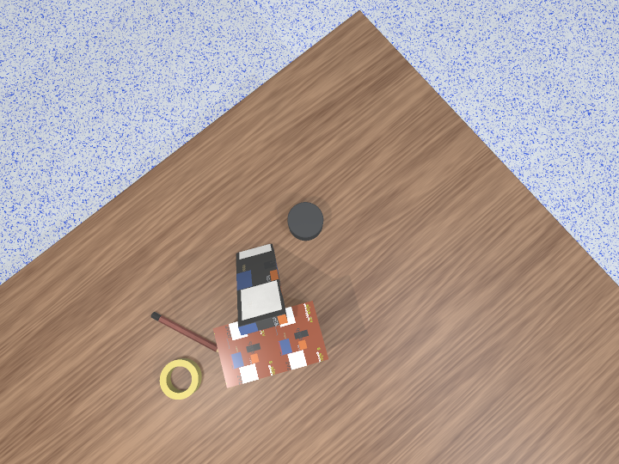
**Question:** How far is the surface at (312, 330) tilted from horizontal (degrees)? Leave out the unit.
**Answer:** 0

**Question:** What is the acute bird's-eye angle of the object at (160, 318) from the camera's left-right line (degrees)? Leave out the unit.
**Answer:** 27

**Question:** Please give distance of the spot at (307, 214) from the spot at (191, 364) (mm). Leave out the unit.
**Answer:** 239

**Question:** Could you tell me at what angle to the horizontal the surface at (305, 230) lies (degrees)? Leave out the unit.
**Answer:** 0

